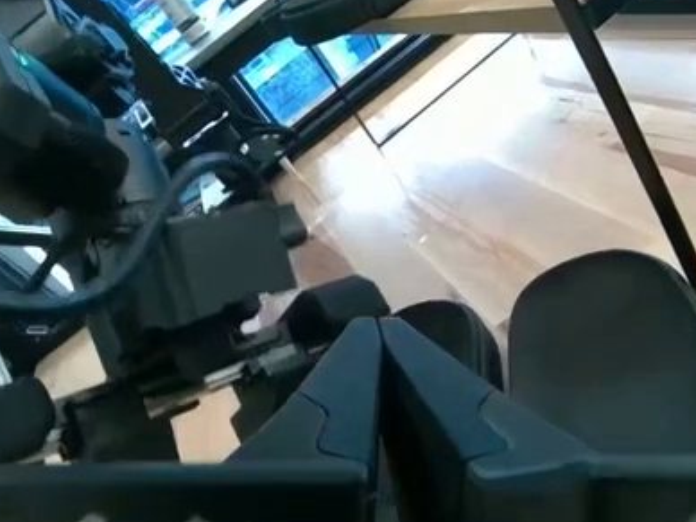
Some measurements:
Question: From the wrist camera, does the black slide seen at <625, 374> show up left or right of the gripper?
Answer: right

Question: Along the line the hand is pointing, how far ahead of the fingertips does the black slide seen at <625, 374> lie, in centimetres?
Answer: 8.4

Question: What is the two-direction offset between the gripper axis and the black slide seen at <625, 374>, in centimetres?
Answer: 9.6 right; 6.2 down

